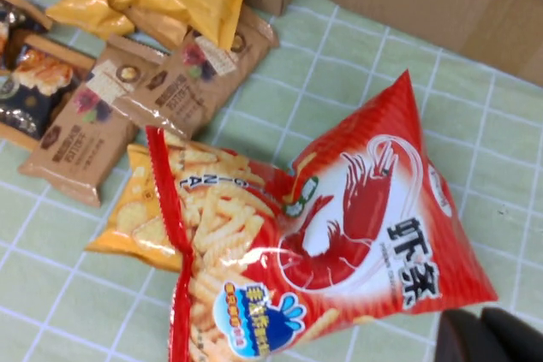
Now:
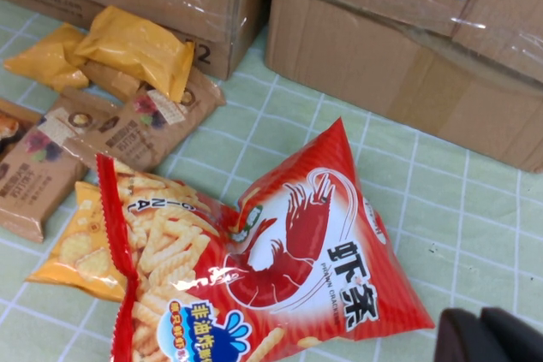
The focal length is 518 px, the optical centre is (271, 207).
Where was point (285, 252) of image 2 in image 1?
[342, 234]
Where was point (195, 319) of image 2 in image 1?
[250, 301]
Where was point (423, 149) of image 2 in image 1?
[500, 92]
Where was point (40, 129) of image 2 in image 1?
[89, 86]
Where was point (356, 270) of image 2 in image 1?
[417, 247]
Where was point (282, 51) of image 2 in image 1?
out of view
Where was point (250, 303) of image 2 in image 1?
[305, 286]
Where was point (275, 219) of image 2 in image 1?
[331, 197]
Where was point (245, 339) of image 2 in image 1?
[299, 319]
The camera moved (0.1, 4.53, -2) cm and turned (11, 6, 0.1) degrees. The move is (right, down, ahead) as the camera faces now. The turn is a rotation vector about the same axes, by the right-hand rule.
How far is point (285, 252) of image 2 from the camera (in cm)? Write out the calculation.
Same point in image 1: (342, 234)
Lens distortion: small
Corrected for the turn = (342, 234) rotated by (-11, -6, -0.1) degrees = (289, 335)
Disparity in y = 335 - 252 = 83 px
Pixels from centre = 335 - 207 = 128 px
Depth = (focal length * move down - pixels from centre * move ahead) / disparity = (518 * 4.53 - 128 * (-2)) / 83 = (2346.54 - (-256)) / 83 = 2602.54 / 83 = 31.4 cm
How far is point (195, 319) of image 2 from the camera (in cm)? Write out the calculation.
Same point in image 1: (250, 301)
Lens distortion: small
Corrected for the turn = (250, 301) rotated by (-11, -6, -0.1) degrees = (193, 411)
Disparity in y = 411 - 319 = 92 px
Pixels from centre = 411 - 207 = 204 px
Depth = (focal length * move down - pixels from centre * move ahead) / disparity = (518 * 4.53 - 204 * (-2)) / 92 = (2346.54 - (-408)) / 92 = 2754.54 / 92 = 29.9 cm
